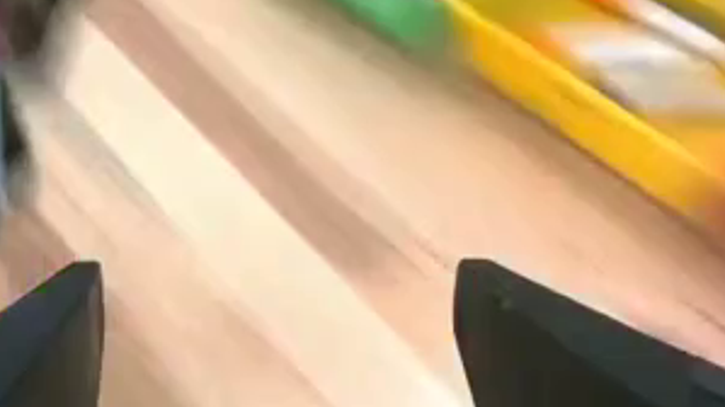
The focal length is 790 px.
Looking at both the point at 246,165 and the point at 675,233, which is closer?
the point at 675,233

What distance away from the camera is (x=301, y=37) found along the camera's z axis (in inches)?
18.36

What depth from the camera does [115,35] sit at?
483mm

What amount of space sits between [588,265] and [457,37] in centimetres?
14.8

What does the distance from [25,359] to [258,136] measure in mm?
366

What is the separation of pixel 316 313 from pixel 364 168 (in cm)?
8.3

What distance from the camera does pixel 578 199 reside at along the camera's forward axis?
1.308ft

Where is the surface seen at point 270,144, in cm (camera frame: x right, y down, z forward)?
(-5.1, -3.2, 42.9)

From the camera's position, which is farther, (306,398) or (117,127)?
(117,127)

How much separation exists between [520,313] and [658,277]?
11.98 inches

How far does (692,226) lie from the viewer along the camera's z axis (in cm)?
38.7

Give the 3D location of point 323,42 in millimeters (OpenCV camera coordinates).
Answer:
(-24, -95, 462)

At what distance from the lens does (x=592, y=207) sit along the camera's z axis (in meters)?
0.396

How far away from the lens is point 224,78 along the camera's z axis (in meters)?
0.455

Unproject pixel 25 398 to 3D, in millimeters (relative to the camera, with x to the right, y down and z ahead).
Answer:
(-31, 18, 69)

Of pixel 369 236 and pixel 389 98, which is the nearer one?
pixel 369 236

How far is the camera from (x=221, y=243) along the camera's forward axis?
15.73 inches

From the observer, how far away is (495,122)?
0.424 m

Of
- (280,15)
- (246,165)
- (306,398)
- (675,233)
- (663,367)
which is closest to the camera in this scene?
(663,367)

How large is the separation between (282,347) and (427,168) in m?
0.118

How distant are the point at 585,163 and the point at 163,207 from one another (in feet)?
0.698

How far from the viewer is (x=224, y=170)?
0.422 meters

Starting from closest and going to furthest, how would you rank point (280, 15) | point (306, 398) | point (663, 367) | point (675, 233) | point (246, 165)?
point (663, 367)
point (306, 398)
point (675, 233)
point (246, 165)
point (280, 15)
